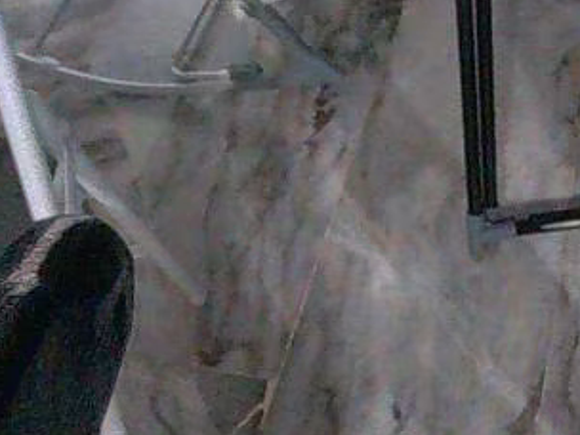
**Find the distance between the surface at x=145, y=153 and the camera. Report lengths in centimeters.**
111.3 cm or so.

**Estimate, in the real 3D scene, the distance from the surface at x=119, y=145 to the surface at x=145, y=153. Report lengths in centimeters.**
About 4.7 cm, straight-line.

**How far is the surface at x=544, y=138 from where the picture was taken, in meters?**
Its depth is about 1.016 m.

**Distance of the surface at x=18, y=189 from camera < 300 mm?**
No

